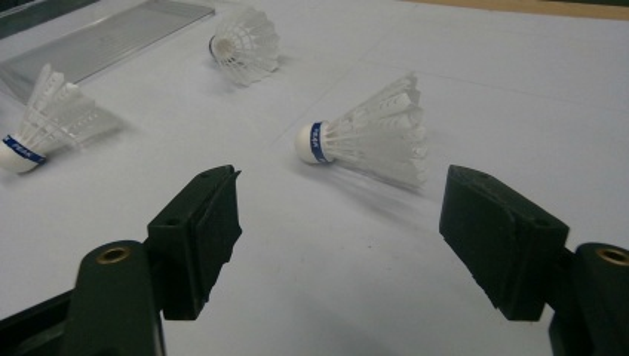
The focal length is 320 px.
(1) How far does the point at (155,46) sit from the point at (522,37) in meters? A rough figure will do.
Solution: 0.39 meters
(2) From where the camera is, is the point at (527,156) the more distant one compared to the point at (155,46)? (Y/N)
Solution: N
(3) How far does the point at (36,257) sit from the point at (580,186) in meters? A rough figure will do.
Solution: 0.31 meters
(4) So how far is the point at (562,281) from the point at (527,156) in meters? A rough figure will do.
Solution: 0.16 meters
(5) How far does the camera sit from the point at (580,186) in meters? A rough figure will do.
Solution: 0.18 meters
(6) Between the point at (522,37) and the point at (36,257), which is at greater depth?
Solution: the point at (522,37)
